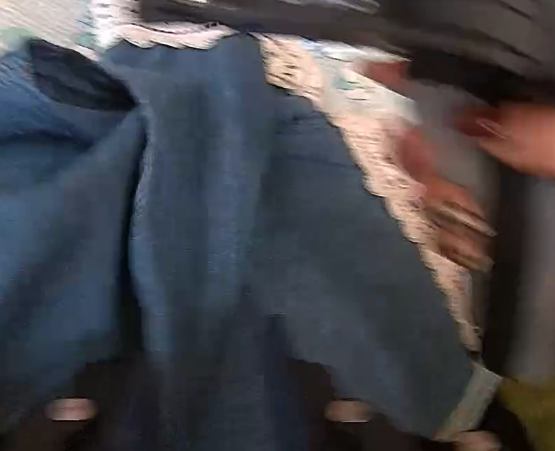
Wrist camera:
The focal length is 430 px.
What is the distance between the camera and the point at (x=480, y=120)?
Approx. 126 mm

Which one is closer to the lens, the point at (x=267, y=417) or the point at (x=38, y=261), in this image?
The point at (x=38, y=261)

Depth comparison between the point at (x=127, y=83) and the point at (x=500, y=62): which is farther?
The point at (x=127, y=83)

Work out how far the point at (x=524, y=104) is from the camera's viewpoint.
Approx. 112 mm

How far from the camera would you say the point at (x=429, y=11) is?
Approx. 88 mm

